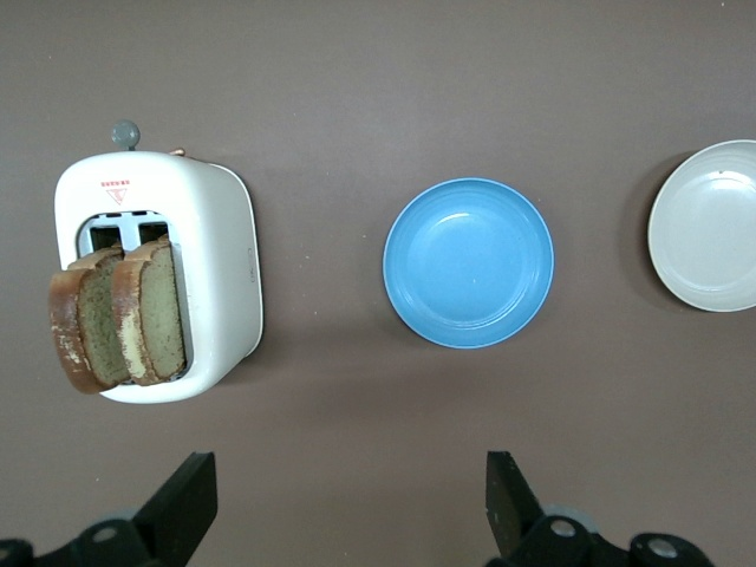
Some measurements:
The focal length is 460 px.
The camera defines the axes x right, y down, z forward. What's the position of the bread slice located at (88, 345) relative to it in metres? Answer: [-0.216, 0.042, 0.334]
